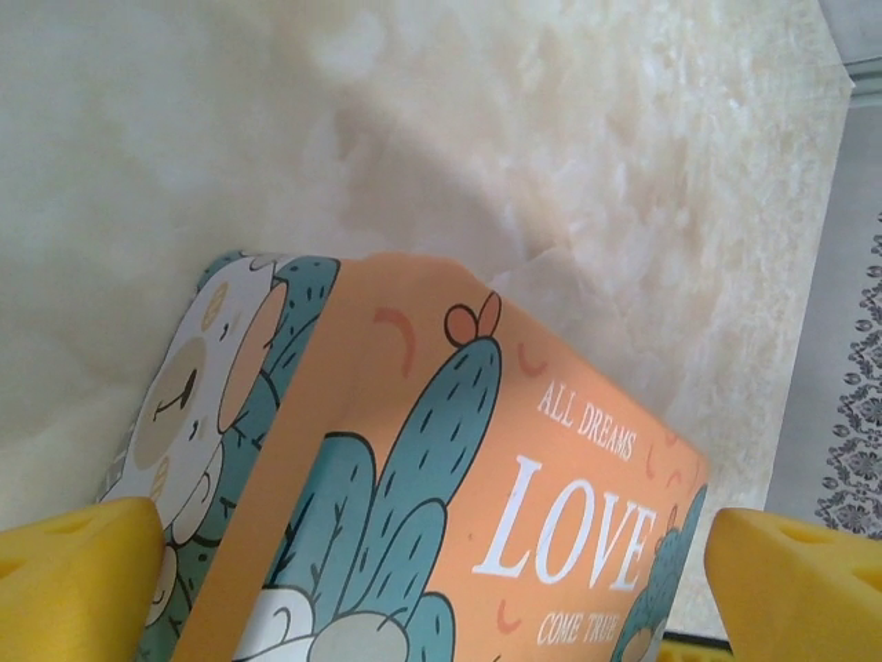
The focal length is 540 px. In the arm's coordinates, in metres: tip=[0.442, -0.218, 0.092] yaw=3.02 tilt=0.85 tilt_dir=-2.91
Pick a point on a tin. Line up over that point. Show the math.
Tin: at (455, 483)
Spot straight below the gripper: (431, 530)
Offset right in the image ≈ 0.005 m
Offset up in the image ≈ 0.007 m
Image right, in the arm's axes = (cos(yaw), sin(yaw)) = (cos(3.02), sin(3.02)) = (-0.993, 0.121)
Image up, in the arm's axes = (-sin(yaw), cos(yaw)) = (-0.121, -0.993)
Move = offset right × image right + offset up × image up = 0.005 × (-0.993, 0.121) + 0.007 × (-0.121, -0.993) = (-0.006, -0.006) m
New position = tip + move = (0.442, -0.218) + (-0.006, -0.006) = (0.436, -0.224) m
Length of the move = √((-0.006)² + (-0.006)²) = 0.008 m
Already lined up (within 0.02 m)? 0.008 < 0.02, so yes
